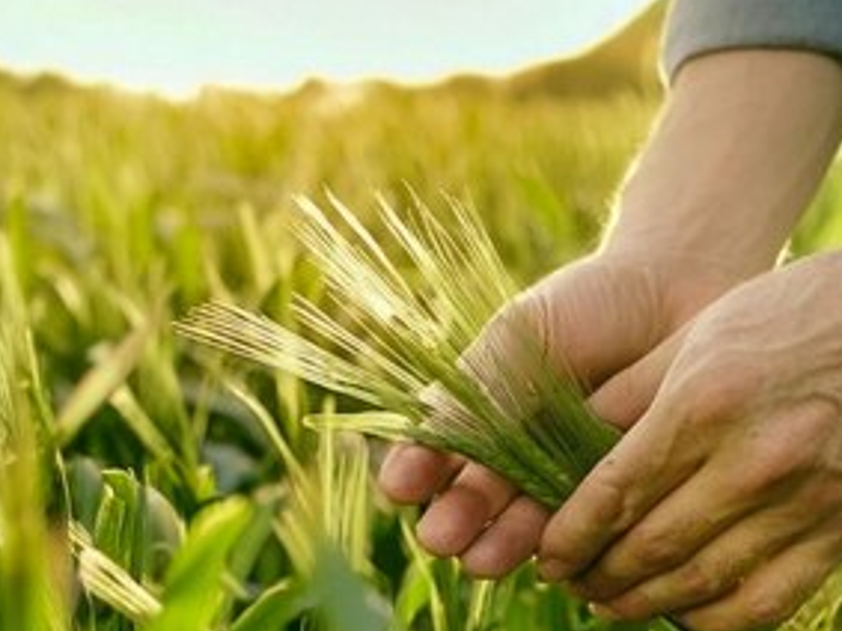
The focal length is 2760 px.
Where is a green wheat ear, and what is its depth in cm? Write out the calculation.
Pixel: (423, 343)
Edges: (299, 242), (605, 453)
Size in pixels = sqrt((605 - 299)^2 + (453 - 242)^2) = 372 px
Physical size: about 14.0 cm
Depth = focal length * physical size / size in pixels = 2760 * 14.0 / 372 = 103.9 cm
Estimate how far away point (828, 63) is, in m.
1.333
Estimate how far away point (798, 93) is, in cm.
132.0
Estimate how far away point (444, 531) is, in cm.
111.3
